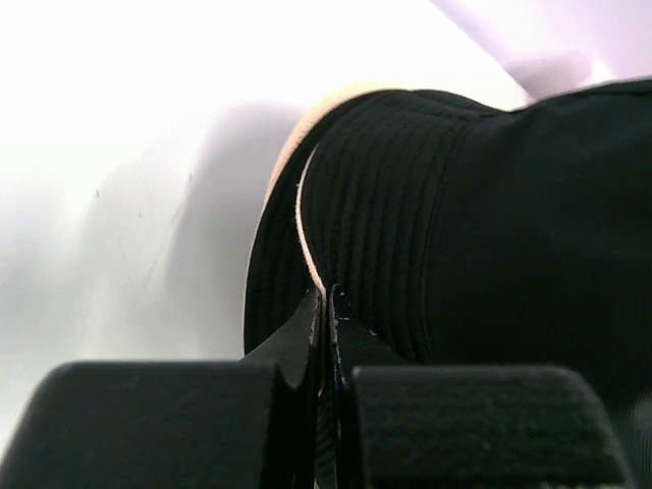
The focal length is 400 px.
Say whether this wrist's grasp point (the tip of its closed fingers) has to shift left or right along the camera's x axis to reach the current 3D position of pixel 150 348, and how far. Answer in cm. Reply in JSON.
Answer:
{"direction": "left", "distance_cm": 9.5}

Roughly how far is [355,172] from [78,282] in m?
0.160

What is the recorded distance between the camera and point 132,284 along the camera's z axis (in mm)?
229

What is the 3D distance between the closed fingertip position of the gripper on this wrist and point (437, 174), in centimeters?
6.7

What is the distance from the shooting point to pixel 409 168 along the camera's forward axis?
0.161 meters

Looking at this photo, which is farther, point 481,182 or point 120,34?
point 120,34

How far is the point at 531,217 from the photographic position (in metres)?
0.142

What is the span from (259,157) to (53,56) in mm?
136

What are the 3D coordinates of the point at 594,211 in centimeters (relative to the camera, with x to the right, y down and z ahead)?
(9.4, -1.1, 13.5)

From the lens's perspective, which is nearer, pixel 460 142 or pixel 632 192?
pixel 632 192

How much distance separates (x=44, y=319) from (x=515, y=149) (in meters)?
0.233

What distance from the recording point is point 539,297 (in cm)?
13.2

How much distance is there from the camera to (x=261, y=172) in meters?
0.300

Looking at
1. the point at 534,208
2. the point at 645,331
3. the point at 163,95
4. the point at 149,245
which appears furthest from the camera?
the point at 163,95

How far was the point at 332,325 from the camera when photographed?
4.22 inches

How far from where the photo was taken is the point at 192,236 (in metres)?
0.256

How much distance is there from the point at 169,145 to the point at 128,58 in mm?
62

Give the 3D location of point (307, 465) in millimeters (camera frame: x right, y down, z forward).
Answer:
(-3, 39, 71)

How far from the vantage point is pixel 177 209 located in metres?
0.255

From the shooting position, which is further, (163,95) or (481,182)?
(163,95)

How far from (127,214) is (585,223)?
0.753 ft

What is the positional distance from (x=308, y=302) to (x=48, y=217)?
168 millimetres

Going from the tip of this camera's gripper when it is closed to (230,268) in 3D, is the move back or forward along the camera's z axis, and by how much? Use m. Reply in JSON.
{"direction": "forward", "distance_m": 0.117}

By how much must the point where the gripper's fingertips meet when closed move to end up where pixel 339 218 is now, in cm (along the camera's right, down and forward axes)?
(0.9, -2.8, 0.5)

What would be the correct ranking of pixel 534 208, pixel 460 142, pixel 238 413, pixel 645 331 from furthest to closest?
pixel 460 142, pixel 534 208, pixel 645 331, pixel 238 413

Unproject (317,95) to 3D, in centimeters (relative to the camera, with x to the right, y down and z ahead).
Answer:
(-0.4, -13.3, 35.6)

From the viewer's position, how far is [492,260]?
14.1 cm
